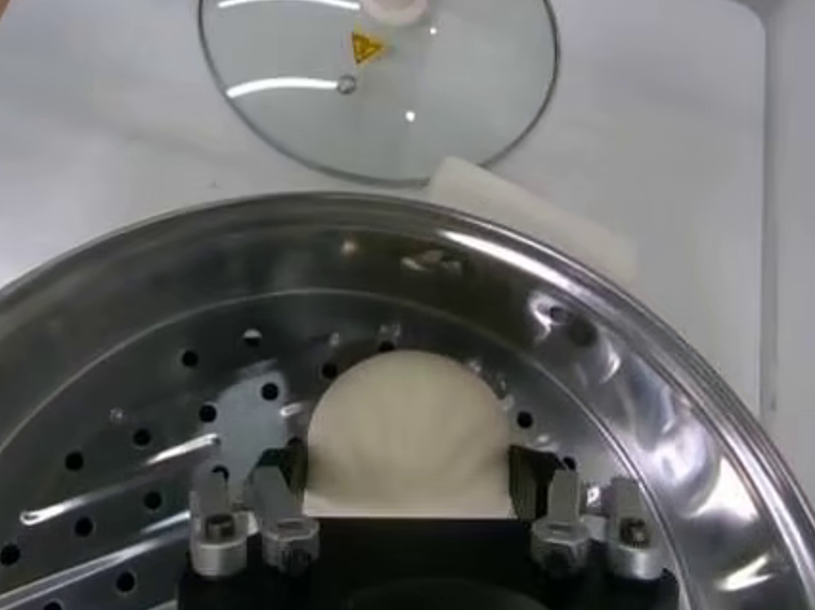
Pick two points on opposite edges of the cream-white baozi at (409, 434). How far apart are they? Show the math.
Physical size ≈ 7.7 cm
Edges: (307, 434), (511, 434)
Apparent size = 511 - 307 = 204 px
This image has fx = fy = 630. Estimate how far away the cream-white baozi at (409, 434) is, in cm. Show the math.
Distance from the camera = focal length × physical size / apparent size = 630 × 7.7 / 204 = 23.8 cm
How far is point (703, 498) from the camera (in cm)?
20.8
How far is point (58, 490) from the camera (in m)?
0.223
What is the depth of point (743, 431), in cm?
18.3
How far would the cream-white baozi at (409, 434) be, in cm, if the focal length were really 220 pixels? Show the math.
Distance from the camera = focal length × physical size / apparent size = 220 × 7.7 / 204 = 8.3 cm
